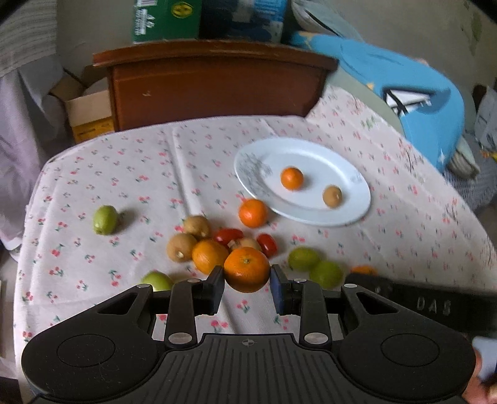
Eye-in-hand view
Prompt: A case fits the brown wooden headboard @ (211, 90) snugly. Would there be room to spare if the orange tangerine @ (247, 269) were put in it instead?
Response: yes

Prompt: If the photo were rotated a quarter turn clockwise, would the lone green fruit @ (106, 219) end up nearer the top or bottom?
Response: top

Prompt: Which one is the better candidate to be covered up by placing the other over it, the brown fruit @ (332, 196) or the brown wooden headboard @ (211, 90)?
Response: the brown fruit

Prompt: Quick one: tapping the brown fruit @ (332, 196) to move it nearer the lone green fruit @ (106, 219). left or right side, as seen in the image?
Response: right

